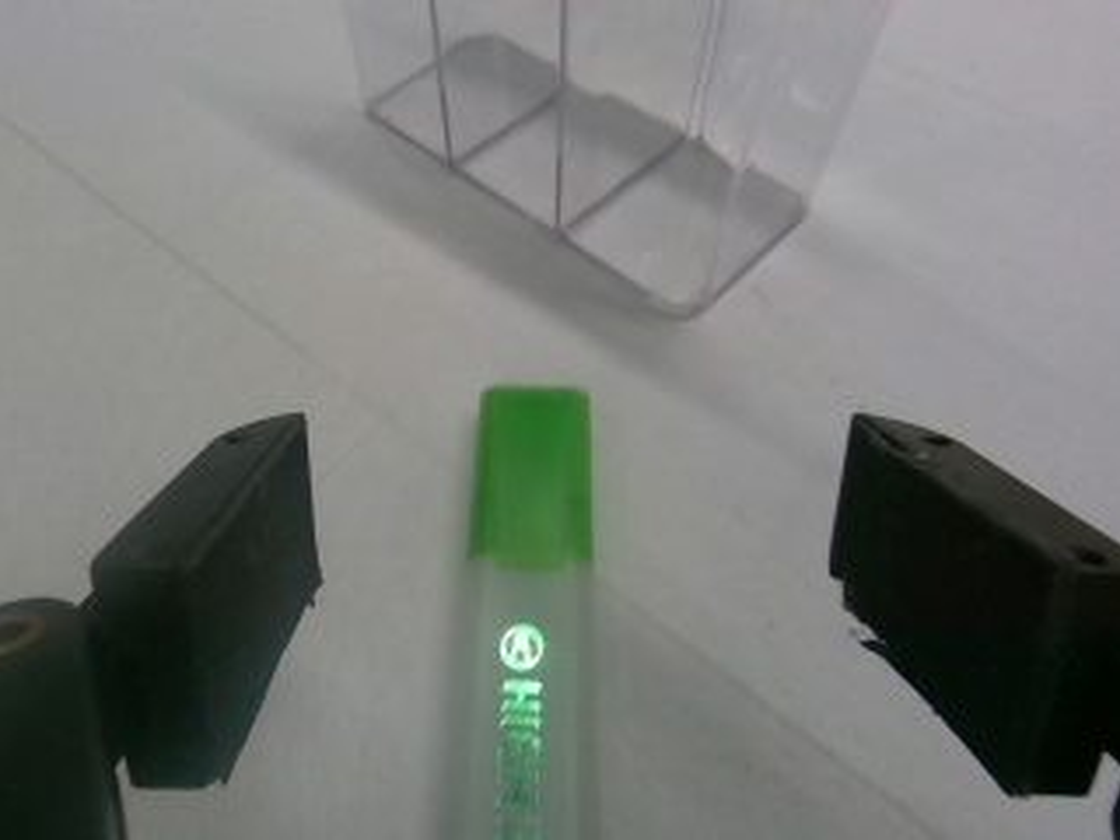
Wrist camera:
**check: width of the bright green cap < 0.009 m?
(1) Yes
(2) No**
(2) No

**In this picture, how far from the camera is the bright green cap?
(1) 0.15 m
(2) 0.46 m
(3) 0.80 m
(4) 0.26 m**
(1) 0.15 m

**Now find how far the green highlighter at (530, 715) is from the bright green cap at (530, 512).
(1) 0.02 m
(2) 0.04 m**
(2) 0.04 m

